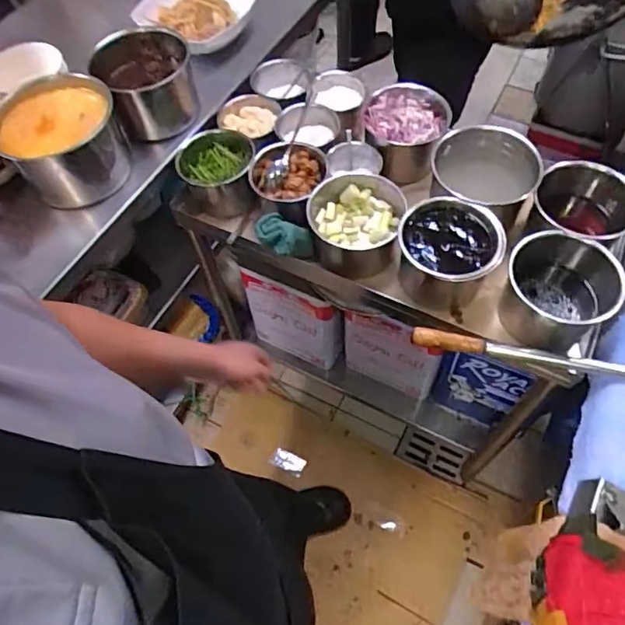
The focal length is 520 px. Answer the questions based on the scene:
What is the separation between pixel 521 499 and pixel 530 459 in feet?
0.348

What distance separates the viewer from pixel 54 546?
226 millimetres

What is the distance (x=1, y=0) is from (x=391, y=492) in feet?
6.716

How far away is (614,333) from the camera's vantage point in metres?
0.806

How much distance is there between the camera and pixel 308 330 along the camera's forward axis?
121.7 centimetres

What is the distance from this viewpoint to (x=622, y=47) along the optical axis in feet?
4.209

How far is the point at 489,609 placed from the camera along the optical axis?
0.804 m

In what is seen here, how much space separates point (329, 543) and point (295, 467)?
9.35 inches

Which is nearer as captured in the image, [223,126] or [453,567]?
[223,126]

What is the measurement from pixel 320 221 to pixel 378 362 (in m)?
0.479

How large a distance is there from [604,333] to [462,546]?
75.3 centimetres

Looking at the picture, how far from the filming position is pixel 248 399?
1.560 m

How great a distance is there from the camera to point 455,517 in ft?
4.461

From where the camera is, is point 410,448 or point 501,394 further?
point 410,448

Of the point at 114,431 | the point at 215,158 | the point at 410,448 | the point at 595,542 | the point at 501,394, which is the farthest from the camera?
the point at 410,448

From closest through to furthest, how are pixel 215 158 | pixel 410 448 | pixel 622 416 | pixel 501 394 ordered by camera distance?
1. pixel 622 416
2. pixel 215 158
3. pixel 501 394
4. pixel 410 448

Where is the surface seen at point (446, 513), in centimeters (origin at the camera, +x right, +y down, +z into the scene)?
(35.2, 52.7, 136.7)

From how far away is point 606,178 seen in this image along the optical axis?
0.822 metres

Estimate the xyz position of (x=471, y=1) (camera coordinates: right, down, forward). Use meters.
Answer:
(0.315, -0.616, 1.031)

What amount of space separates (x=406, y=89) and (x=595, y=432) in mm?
658

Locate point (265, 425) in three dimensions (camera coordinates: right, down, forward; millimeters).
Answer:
(-139, 335, 1544)

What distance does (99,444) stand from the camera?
0.842 feet

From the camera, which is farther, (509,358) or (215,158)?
(215,158)
